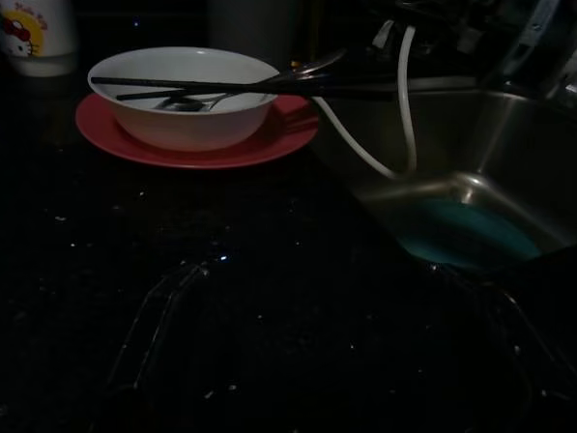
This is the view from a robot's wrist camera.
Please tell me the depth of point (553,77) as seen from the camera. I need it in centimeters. 64.7 cm
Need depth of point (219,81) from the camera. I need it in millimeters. 374 mm
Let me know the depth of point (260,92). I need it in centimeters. 31.3 cm
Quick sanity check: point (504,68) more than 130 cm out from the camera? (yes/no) No
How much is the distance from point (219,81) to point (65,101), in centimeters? 15.8 cm
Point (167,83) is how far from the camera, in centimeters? 30.3 cm
